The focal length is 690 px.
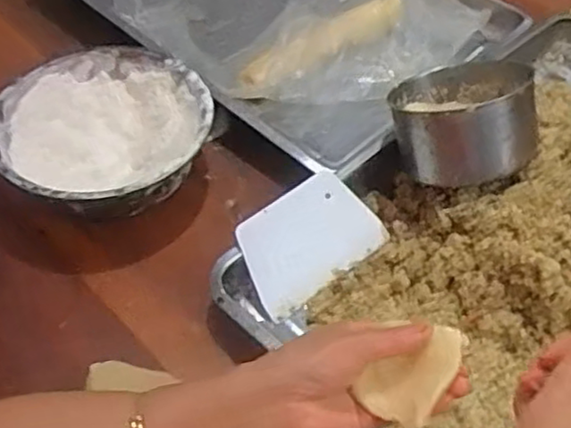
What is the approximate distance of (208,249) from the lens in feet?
2.279

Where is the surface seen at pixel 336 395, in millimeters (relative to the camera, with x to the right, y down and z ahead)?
(33, 117, 442)

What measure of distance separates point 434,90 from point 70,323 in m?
0.440

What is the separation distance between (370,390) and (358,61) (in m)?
0.519

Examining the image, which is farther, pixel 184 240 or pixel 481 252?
pixel 184 240

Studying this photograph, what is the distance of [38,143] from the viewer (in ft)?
2.397

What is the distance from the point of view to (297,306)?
647 millimetres

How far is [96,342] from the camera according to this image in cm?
62.3

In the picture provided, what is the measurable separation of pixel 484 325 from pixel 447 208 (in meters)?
0.118

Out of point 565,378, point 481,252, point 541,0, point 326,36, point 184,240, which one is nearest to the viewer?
point 565,378

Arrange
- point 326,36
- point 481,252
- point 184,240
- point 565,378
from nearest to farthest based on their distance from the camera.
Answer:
1. point 565,378
2. point 481,252
3. point 184,240
4. point 326,36

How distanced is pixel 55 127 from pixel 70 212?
10.9cm

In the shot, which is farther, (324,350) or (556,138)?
(556,138)

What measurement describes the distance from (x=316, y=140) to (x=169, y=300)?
0.952 ft

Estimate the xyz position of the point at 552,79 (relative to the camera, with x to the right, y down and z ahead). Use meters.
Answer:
(0.330, -0.167, 0.851)

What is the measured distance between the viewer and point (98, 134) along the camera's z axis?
0.763 metres

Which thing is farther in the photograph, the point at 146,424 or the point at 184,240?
the point at 184,240

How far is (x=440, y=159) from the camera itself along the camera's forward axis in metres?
0.654

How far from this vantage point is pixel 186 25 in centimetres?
91.7

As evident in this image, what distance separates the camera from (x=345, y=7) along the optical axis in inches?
37.32

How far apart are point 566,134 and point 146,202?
1.414 ft

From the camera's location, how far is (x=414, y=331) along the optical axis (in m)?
0.464

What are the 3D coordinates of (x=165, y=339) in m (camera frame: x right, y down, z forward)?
(-0.109, 0.114, 0.624)
